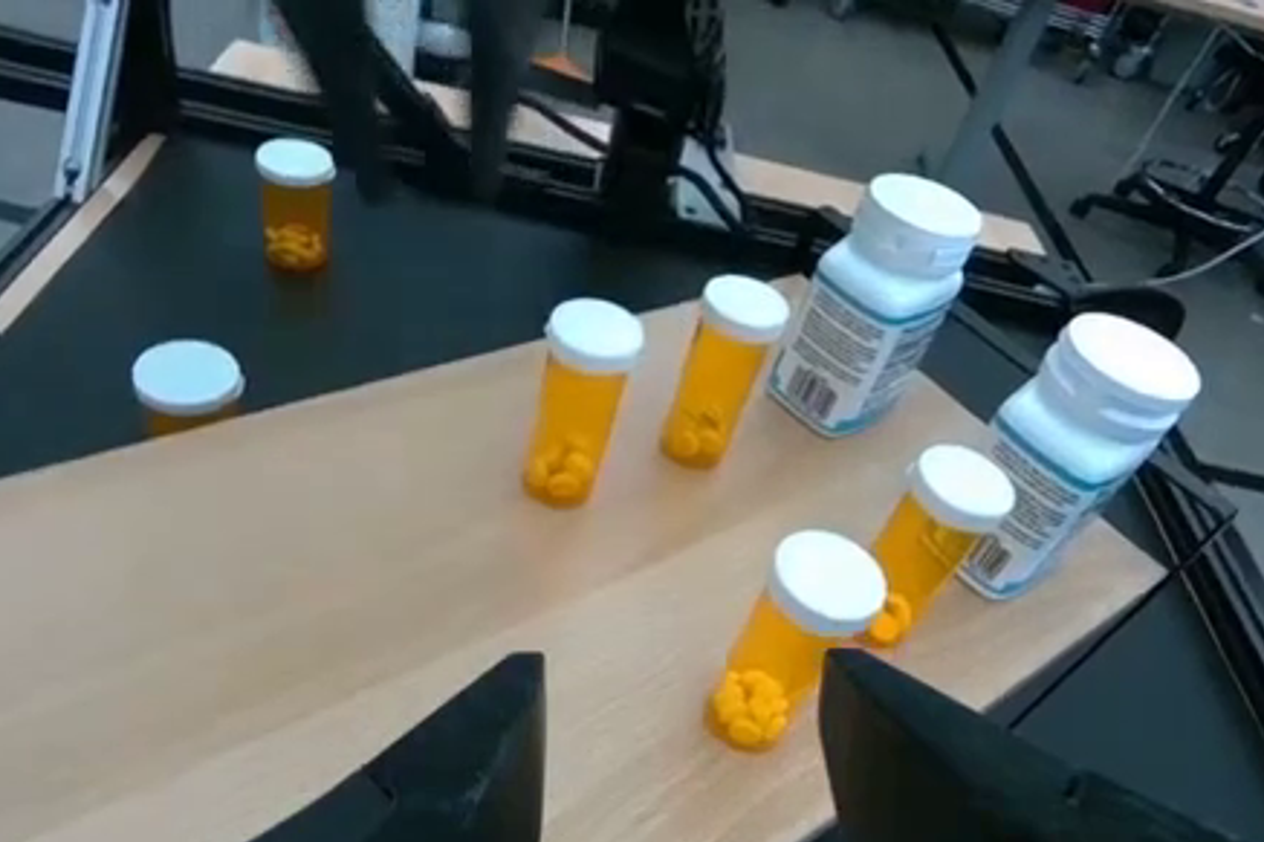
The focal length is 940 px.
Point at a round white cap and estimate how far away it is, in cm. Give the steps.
Pixel: (186, 374)
Opposite edges: (134, 377), (241, 377)
Span in the image = 241 - 134 = 107 px
Real span: about 4.5 cm
Distance from the camera = focal length * real span / span in the image = 940 * 4.5 / 107 = 39.5 cm
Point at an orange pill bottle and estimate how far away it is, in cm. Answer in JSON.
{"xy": [822, 597], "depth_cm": 20.5}
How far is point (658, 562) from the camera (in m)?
0.285
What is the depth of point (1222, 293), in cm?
291.1
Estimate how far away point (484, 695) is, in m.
0.091
